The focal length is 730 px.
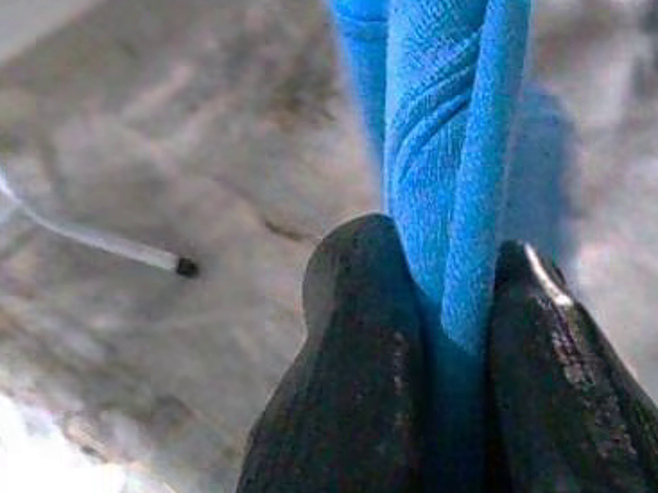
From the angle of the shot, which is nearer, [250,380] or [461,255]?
[461,255]

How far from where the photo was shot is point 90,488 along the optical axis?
851mm

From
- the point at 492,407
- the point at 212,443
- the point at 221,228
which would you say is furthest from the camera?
the point at 221,228

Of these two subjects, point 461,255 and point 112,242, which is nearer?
point 461,255

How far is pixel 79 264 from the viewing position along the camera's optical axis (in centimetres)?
106.8

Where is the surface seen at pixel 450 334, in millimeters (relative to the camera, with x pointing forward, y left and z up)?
(72, -12, -9)

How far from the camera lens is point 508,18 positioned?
7.4 cm

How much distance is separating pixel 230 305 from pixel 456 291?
0.936 m

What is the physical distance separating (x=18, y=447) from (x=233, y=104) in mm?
659

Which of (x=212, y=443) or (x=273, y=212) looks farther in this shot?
(x=273, y=212)

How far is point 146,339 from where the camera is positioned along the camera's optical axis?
3.187 ft

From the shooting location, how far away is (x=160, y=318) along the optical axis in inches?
39.08

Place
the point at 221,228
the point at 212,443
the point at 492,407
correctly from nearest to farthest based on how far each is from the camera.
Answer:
the point at 492,407 < the point at 212,443 < the point at 221,228

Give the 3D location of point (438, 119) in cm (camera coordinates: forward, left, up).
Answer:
(7.6, -1.2, 1.3)

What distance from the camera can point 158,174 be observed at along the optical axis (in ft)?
3.882

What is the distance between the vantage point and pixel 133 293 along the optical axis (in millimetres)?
1024

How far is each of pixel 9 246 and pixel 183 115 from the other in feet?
1.175

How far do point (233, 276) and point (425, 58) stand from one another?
961 millimetres

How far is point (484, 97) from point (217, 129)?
3.932 feet

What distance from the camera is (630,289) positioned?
94.9cm

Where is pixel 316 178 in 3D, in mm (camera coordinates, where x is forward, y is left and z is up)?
(1143, 18, 106)

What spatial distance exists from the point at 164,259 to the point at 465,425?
97.1 centimetres

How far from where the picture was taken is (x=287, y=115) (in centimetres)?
125.1
